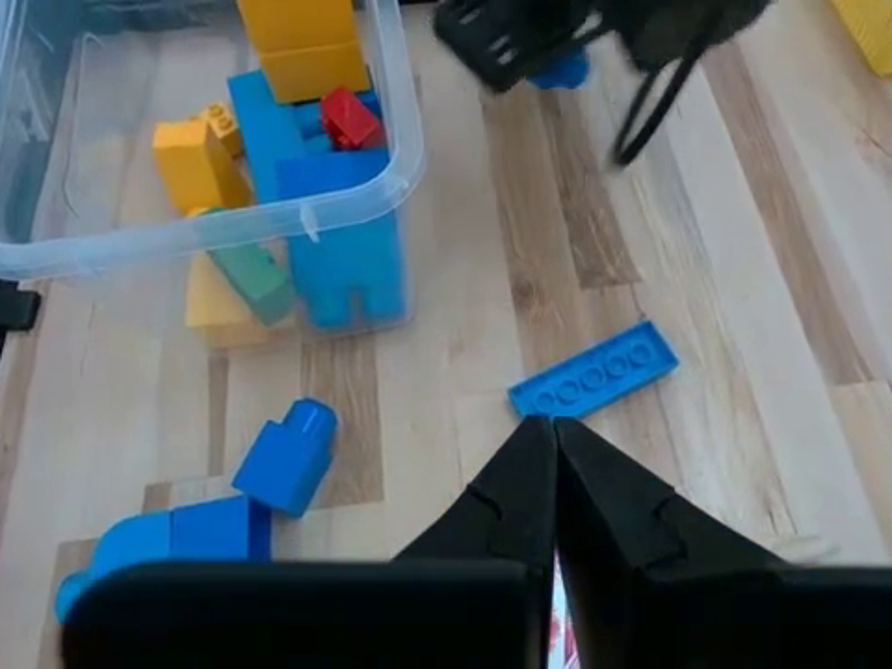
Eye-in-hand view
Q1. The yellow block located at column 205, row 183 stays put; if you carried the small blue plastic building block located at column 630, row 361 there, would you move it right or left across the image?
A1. left

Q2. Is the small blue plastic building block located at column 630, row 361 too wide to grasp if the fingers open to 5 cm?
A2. no

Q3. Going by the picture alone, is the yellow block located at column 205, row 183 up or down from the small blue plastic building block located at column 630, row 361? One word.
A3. up

